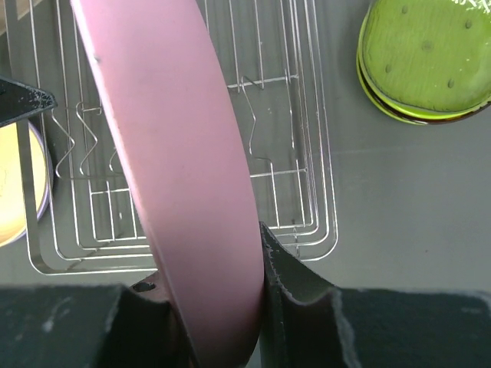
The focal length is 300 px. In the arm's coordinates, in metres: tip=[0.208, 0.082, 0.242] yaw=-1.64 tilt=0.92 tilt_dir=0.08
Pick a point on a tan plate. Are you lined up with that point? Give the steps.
Tan plate: pixel (12, 215)
Where the gripper would land if lowered vertically: (237, 227)
Offset right in the picture ~ -0.368 m
Offset up in the picture ~ -0.014 m (as if seen from straight overhead; perspective puts the point's pixel above the landing spot)
Picture right, in the arm's axes = (cos(yaw), sin(yaw)) = (cos(-1.64), sin(-1.64)) = (-0.069, -0.998)
Picture up, in the arm's axes = (-sin(yaw), cos(yaw)) = (0.998, -0.069)
Move = offset right * picture right + offset up * picture up = -0.368 * (-0.069, -0.998) + (-0.014) * (0.998, -0.069) = (0.011, 0.368) m
New position = tip + move = (0.208, 0.082) + (0.011, 0.368) = (0.219, 0.450) m
Distance to move = sqrt(0.011**2 + 0.368**2) = 0.368 m
Lined up (within 0.02 m)? 0.368 >= 0.02, so no
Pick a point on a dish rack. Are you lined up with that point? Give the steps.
Dish rack: pixel (89, 231)
Where the gripper would land if lowered vertically: (237, 227)
Offset right in the picture ~ -0.258 m
Offset up in the picture ~ -0.036 m
Picture right, in the arm's axes = (cos(yaw), sin(yaw)) = (cos(-1.64), sin(-1.64)) = (-0.069, -0.998)
Picture up, in the arm's axes = (-sin(yaw), cos(yaw)) = (0.998, -0.069)
Move = offset right * picture right + offset up * picture up = -0.258 * (-0.069, -0.998) + (-0.036) * (0.998, -0.069) = (-0.018, 0.260) m
New position = tip + move = (0.208, 0.082) + (-0.018, 0.260) = (0.190, 0.342) m
Distance to move = sqrt((-0.018)**2 + 0.260**2) = 0.261 m
Lined up (within 0.02 m)? 0.261 >= 0.02, so no
